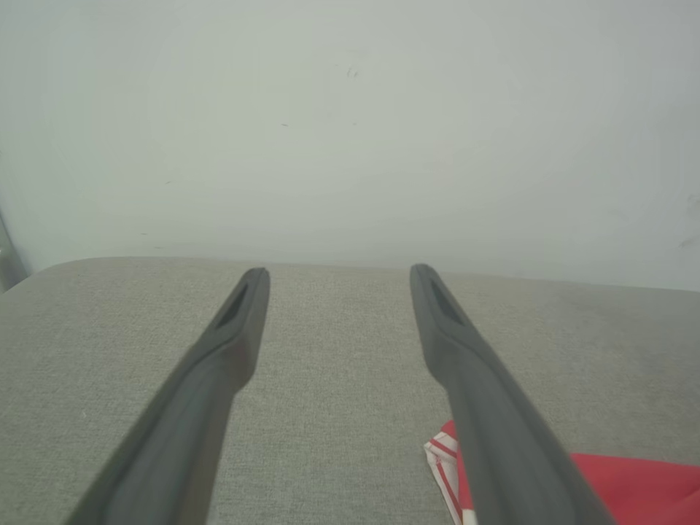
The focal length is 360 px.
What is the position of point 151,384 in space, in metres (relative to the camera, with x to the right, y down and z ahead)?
(-0.168, 0.103, 0.306)

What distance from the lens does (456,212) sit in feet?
2.269

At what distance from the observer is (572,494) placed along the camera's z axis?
51 mm

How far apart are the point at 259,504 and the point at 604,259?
31.74 inches

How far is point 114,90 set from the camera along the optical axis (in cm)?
58.2

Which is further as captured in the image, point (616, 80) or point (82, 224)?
point (82, 224)

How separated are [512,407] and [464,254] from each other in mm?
705

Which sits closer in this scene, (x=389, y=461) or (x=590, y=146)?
(x=389, y=461)

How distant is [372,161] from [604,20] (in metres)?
0.431

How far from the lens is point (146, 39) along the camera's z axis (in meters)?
0.545

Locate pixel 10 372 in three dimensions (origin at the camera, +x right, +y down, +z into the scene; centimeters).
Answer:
(-29.6, 9.7, 30.7)

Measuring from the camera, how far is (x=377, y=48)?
1.821 feet

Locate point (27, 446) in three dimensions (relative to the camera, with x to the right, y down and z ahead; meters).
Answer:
(-0.229, 0.131, 0.251)

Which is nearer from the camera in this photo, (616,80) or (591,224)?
(616,80)

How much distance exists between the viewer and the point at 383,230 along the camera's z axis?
708 mm

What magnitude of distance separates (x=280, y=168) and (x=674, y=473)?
2.086 ft

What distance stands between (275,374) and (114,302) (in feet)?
0.728

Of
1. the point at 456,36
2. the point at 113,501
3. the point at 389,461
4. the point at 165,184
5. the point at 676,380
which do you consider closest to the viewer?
the point at 113,501

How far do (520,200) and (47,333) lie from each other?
2.412 feet

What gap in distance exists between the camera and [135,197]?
0.678 meters

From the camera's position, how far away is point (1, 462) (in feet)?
0.785

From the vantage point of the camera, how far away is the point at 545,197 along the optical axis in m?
0.678

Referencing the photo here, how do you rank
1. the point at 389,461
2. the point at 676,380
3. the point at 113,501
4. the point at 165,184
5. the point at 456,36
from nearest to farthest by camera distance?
the point at 113,501 < the point at 389,461 < the point at 676,380 < the point at 456,36 < the point at 165,184
